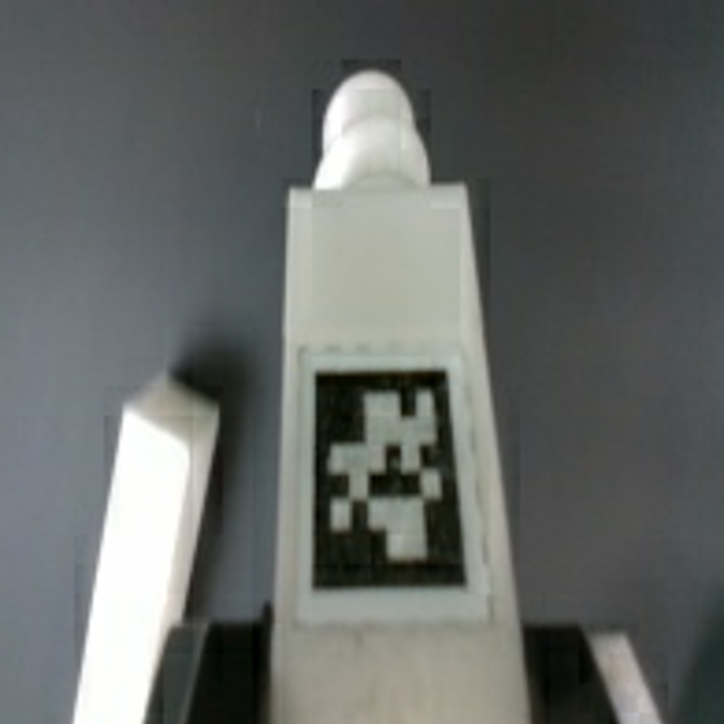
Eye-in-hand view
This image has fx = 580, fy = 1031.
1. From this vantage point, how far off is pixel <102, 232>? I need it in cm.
19.6 centimeters
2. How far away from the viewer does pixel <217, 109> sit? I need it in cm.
19.0 centimeters
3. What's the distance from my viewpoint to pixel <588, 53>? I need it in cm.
18.3 centimeters
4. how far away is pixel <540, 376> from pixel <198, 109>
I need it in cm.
12.2 centimeters
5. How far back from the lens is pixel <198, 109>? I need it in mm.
190 millimeters
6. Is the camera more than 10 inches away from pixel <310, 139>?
No
